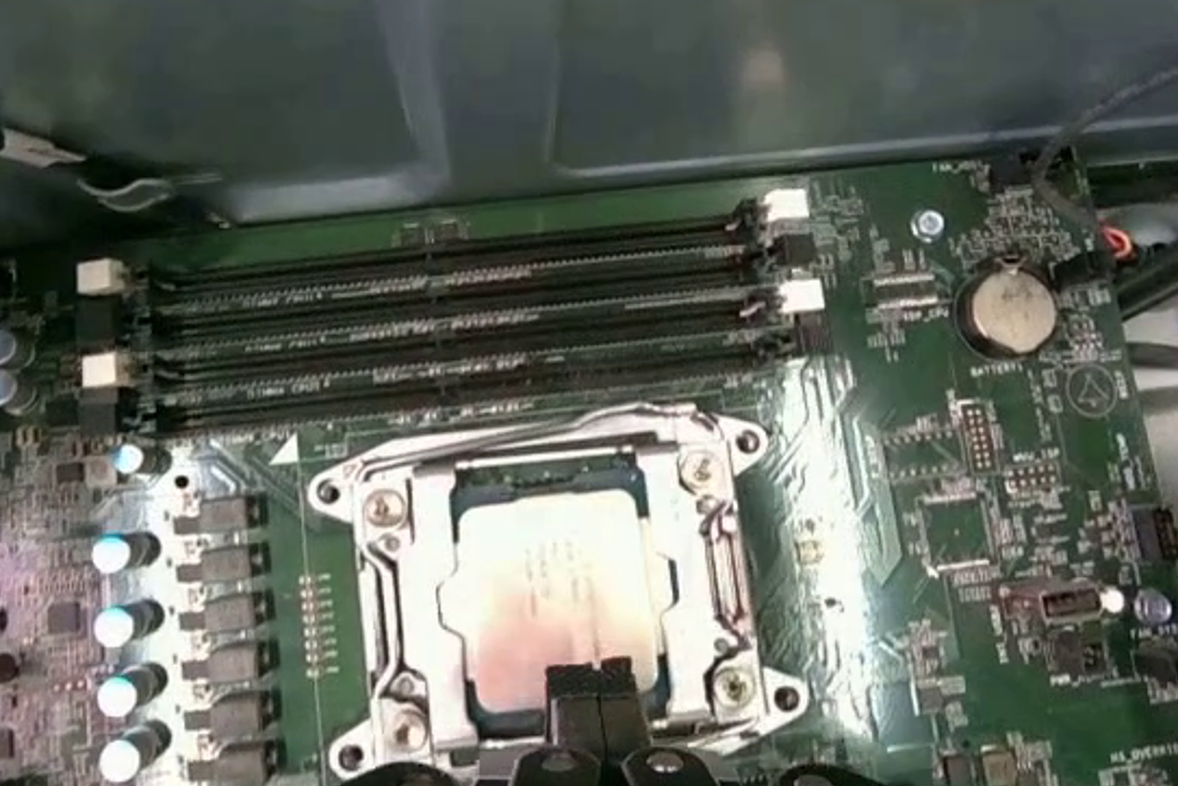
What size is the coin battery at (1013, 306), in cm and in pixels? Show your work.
Physical span: about 2.4 cm
Edge pixels: (953, 306), (1057, 306)
Span in pixels = 1057 - 953 = 104 px
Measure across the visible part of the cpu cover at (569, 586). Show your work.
Physical span: about 8.3 cm
Edge pixels: (361, 603), (746, 573)
Span in pixels = sqrt((746 - 361)^2 + (603 - 573)^2) = 386 px
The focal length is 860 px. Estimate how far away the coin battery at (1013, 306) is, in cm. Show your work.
Depth = focal length * physical span / span in pixels = 860 * 2.4 / 104 = 19.8 cm
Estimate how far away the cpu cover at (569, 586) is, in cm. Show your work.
Depth = focal length * physical span / span in pixels = 860 * 8.3 / 386 = 18.5 cm
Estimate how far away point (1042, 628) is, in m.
0.19
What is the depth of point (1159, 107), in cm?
20.0
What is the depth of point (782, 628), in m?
0.19
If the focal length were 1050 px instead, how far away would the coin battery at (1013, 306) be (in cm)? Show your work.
Depth = focal length * physical span / span in pixels = 1050 * 2.4 / 104 = 24.2 cm
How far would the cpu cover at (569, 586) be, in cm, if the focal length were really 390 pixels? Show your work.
Depth = focal length * physical span / span in pixels = 390 * 8.3 / 386 = 8.4 cm
